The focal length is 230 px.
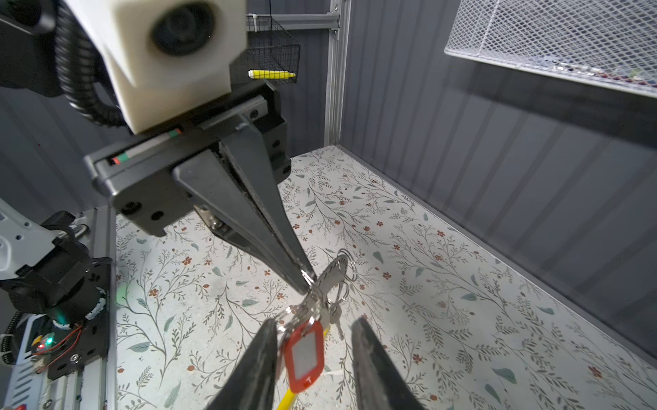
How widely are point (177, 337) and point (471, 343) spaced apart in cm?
49.5

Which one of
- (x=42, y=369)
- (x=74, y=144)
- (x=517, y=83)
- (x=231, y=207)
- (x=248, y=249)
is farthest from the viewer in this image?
(x=74, y=144)

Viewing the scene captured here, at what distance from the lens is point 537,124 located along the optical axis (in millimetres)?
421

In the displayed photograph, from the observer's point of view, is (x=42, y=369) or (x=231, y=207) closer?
(x=231, y=207)

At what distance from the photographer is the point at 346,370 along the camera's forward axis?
356 mm

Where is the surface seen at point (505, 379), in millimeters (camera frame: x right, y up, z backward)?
(289, -257, -351)

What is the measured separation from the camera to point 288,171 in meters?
0.183

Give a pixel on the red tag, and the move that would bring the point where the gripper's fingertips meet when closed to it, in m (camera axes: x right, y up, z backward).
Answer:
(305, 354), offset (-0.005, -0.024, -0.024)

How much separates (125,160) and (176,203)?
0.033 m

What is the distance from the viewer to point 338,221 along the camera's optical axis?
0.595 m

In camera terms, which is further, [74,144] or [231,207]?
[74,144]

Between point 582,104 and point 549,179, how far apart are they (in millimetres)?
124

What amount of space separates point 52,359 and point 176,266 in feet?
0.656

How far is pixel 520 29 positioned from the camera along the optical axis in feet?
1.052

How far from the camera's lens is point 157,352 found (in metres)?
0.371

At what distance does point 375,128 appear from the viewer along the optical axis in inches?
29.83

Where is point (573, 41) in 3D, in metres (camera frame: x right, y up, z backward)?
(0.325, 0.187, -0.291)

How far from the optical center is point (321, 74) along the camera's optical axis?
0.785m
